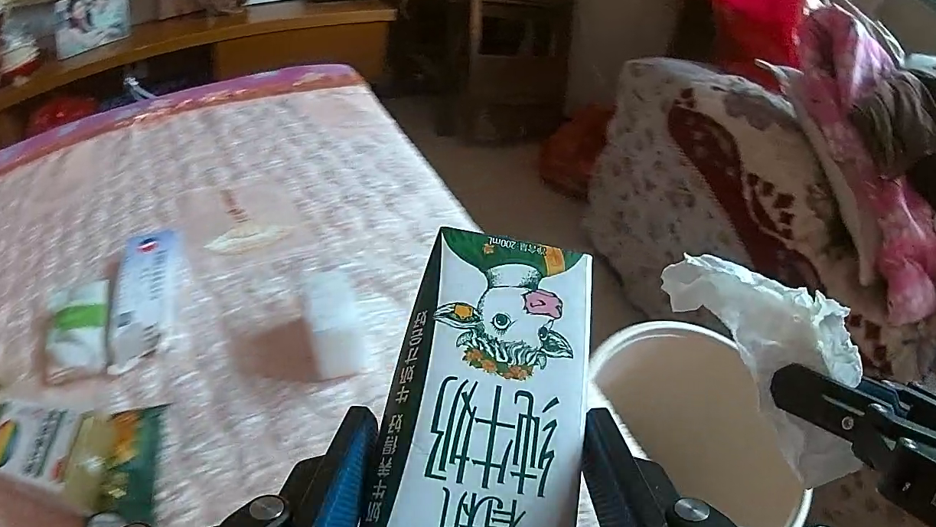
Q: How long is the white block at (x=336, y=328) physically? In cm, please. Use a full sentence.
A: The estimated length of the white block at (x=336, y=328) is 6.2 centimetres.
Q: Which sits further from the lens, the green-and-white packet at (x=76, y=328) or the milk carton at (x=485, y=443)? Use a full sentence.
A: When the milk carton at (x=485, y=443) and the green-and-white packet at (x=76, y=328) are compared by camera distance, the farther is the green-and-white packet.
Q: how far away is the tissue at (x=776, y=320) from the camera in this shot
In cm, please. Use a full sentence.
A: From where the picture was taken, the tissue at (x=776, y=320) is about 14.3 centimetres away.
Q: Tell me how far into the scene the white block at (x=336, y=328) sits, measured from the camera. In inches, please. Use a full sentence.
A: The depth of the white block at (x=336, y=328) is 9.5 inches.
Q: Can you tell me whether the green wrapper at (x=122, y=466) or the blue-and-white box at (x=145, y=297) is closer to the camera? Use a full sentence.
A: Of the blue-and-white box at (x=145, y=297) and the green wrapper at (x=122, y=466), the one nearer the lens is the green wrapper.
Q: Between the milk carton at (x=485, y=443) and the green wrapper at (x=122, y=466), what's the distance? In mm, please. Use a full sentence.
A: The Euclidean distance from the milk carton at (x=485, y=443) to the green wrapper at (x=122, y=466) measures 205 millimetres.
